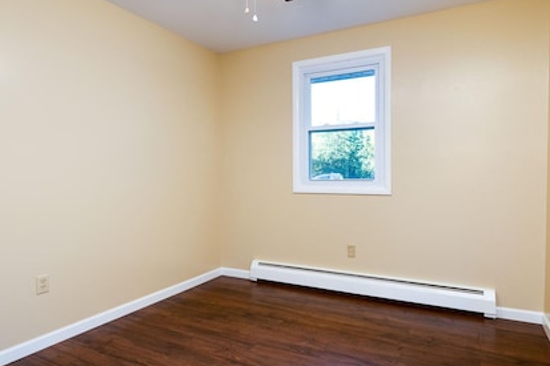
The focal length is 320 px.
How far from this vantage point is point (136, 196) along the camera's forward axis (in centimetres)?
290

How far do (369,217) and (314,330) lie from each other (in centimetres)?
113

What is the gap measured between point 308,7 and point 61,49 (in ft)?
6.06

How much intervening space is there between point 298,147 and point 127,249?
72.1 inches

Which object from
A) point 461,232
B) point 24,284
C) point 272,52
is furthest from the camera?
point 272,52

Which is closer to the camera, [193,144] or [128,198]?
[128,198]

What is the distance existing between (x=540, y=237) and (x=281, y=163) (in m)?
2.31

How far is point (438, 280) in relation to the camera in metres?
2.72

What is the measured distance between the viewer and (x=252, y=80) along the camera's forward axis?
11.7ft

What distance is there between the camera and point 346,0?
249cm

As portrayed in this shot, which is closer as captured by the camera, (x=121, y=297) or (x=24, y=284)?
(x=24, y=284)

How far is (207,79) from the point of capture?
142 inches

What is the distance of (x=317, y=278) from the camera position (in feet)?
10.4

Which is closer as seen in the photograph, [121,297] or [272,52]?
[121,297]

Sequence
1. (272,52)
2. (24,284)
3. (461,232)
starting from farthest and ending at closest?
(272,52) → (461,232) → (24,284)

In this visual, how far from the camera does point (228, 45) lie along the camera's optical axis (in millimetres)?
3500

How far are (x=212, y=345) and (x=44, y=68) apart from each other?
2180mm

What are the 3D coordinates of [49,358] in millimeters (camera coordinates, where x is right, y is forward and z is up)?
(-1405, 2176, -1105)

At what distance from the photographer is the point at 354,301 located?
9.69 ft

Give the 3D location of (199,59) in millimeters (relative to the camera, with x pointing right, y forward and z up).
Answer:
(-791, 3486, 1326)

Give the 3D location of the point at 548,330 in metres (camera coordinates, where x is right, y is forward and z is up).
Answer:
(1.95, 2.22, -1.05)

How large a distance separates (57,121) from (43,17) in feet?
2.25

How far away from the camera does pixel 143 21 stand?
2883 millimetres
